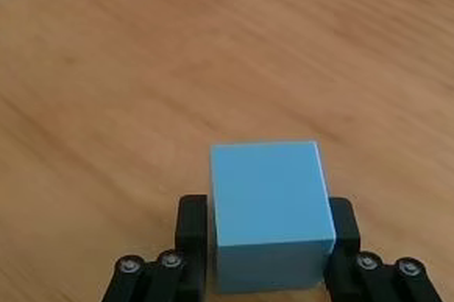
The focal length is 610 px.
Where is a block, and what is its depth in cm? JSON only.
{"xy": [273, 228], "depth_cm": 14.6}
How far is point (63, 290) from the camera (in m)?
0.171
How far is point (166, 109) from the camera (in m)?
0.217
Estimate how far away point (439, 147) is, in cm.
21.0
